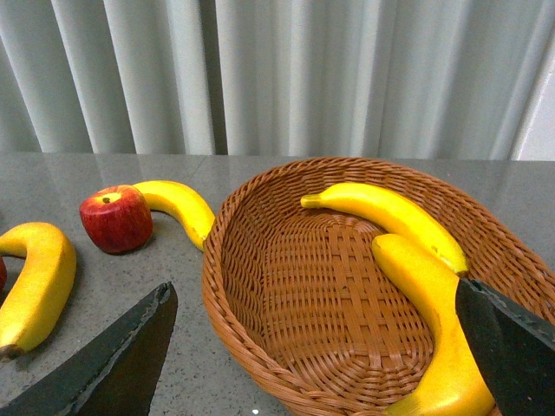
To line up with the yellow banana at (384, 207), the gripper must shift right.
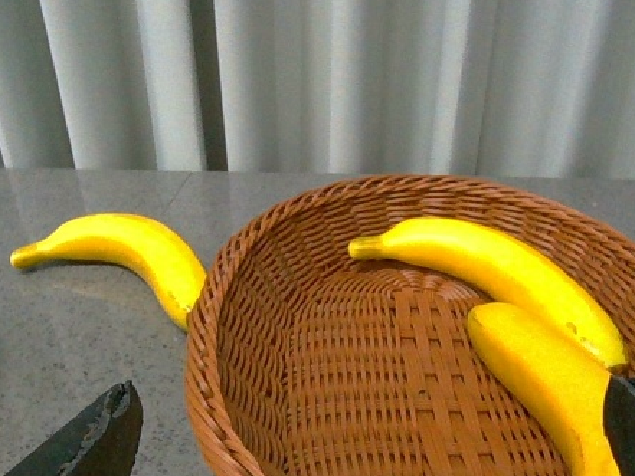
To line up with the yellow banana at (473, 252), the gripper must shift right.
